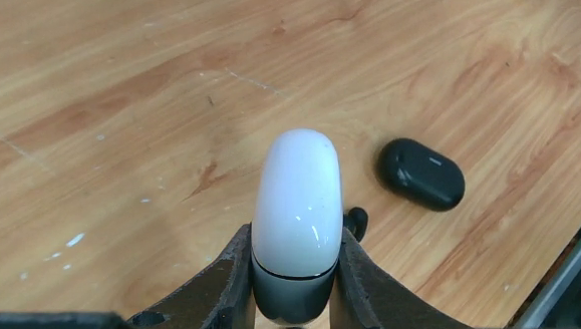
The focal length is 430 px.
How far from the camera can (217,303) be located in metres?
0.08

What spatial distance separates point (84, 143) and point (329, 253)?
0.557 feet

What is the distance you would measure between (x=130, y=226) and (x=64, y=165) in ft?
0.15

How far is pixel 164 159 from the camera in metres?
0.24

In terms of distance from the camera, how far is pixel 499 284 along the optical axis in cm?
31.1

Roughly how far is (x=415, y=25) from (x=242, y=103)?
6.54 inches

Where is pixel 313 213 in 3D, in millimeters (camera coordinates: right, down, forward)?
(6, 12, 107)

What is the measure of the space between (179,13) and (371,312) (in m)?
0.23

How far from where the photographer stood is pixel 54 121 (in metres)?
0.22

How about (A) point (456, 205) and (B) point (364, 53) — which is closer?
(A) point (456, 205)

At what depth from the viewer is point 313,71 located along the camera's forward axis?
29.4cm

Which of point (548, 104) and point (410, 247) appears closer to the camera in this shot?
point (410, 247)

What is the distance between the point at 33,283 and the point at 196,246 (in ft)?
0.25

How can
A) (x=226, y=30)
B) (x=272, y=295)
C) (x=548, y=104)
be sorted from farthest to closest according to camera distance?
1. (x=548, y=104)
2. (x=226, y=30)
3. (x=272, y=295)

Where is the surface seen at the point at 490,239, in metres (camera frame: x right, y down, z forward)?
(0.150, 0.056, 0.319)

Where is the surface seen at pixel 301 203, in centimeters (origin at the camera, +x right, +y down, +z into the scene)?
(0.3, 1.0, 10.8)

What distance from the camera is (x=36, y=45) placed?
0.754 ft

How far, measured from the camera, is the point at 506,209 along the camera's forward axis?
0.33 m

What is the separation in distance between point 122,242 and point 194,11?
14.5 centimetres

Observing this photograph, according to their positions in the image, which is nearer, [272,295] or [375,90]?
[272,295]

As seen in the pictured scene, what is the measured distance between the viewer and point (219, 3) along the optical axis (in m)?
0.28

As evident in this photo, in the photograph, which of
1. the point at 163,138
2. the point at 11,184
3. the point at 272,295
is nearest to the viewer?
the point at 272,295

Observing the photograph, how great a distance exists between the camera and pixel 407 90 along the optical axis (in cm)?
32.3
